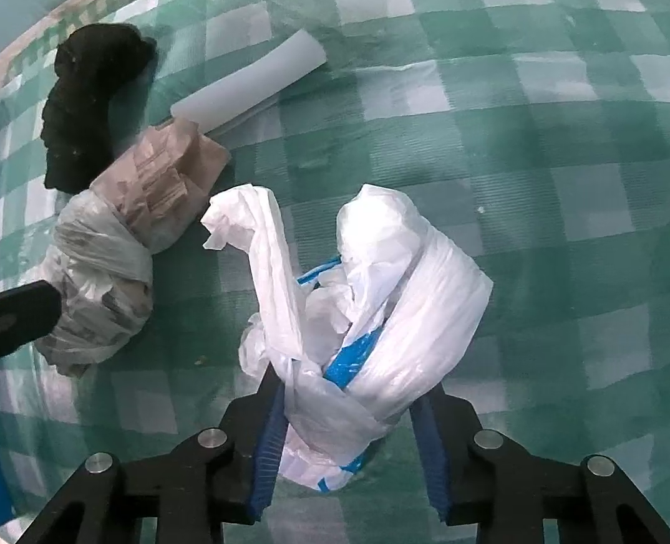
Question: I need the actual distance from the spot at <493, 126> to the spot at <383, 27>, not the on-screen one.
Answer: 3 inches

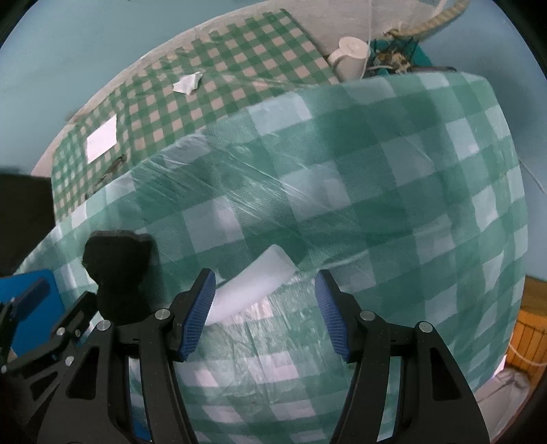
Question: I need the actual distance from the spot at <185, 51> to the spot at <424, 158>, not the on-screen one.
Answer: 27 inches

